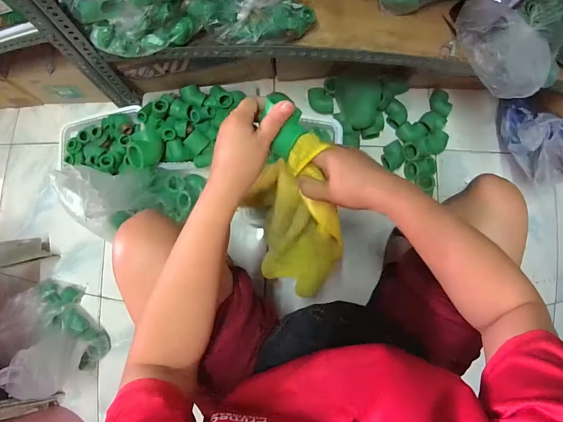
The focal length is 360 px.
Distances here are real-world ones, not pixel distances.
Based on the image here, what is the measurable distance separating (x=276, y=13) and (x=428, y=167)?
49.1cm

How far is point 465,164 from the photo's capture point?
869 millimetres

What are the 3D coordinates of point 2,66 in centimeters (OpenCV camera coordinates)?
(-71.4, -36.5, 66.1)

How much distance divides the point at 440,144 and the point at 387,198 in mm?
550

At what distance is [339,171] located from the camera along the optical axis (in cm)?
37.6

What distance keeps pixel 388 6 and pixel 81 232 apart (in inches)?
36.35

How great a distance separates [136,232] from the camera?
0.418 metres

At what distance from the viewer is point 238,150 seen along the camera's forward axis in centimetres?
37.0

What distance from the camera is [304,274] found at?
57.2 cm

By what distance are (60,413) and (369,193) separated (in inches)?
41.04

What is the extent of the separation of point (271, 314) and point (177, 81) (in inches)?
22.04

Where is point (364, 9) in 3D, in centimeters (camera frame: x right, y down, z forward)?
(17.4, -37.7, 59.7)

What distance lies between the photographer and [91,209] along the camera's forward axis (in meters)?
0.544

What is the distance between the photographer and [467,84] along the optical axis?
818 mm

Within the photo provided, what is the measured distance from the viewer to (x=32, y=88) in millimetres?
805

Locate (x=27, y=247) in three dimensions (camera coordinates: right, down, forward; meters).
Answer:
(-0.618, 0.109, 0.720)

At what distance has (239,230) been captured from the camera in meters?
0.801

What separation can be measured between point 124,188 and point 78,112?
19.58 inches
